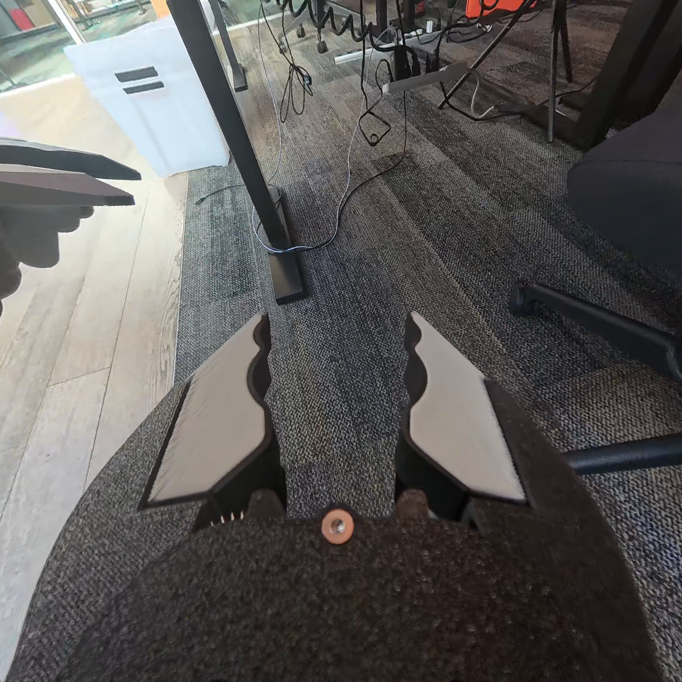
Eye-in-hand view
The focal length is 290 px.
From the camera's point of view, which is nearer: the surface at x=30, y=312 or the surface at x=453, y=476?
surface at x=453, y=476
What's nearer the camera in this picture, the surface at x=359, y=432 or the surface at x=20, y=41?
surface at x=359, y=432
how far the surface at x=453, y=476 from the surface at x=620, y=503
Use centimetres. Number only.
59.1
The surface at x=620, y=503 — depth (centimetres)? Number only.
43.7
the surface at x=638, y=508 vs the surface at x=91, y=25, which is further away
surface at x=91, y=25
